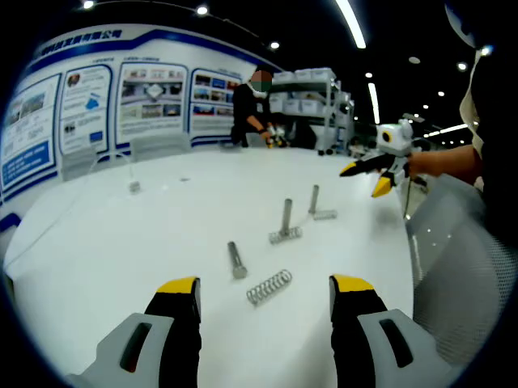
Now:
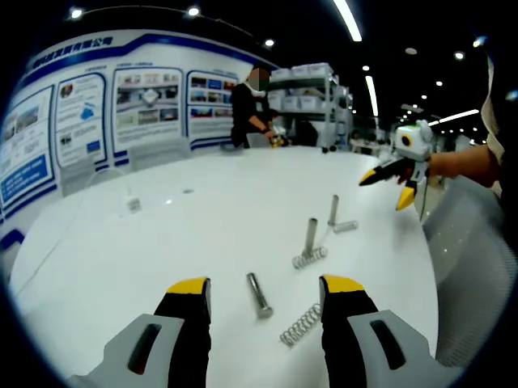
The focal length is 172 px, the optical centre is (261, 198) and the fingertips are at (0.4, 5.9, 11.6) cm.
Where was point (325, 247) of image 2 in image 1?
[301, 228]
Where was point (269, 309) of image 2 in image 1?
[244, 269]
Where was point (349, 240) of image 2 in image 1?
[327, 226]
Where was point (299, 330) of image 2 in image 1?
[264, 290]
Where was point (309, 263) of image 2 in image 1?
[284, 240]
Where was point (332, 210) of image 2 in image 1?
[312, 199]
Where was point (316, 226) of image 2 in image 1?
[291, 206]
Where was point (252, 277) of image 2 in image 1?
[232, 245]
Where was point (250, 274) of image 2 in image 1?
[230, 242]
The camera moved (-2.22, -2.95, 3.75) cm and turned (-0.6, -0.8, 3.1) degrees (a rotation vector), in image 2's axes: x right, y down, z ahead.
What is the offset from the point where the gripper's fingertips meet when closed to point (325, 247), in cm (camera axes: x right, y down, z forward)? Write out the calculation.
In image 1: (301, 228)
Lens distortion: too large to triangulate
Depth ≈ 24.0 cm
Right of the camera ≈ 9.7 cm
Down from the camera ≈ 7.5 cm
From the fingertips = (right, down, depth) - fingertips = (9.7, 7.5, 24.0) - (0.4, 5.9, 11.6) = (9.3, 1.6, 12.4) cm
Between the fingers? no
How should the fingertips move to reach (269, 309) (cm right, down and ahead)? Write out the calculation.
In image 1: (244, 269)
Lens distortion: too large to triangulate
Depth ≈ 14.4 cm
Right of the camera ≈ 0.8 cm
Down from the camera ≈ 11.1 cm
From the fingertips = (right, down, depth) - fingertips = (0.8, 11.1, 14.4) - (0.4, 5.9, 11.6) = (0.4, 5.2, 2.8) cm
Between the fingers? no
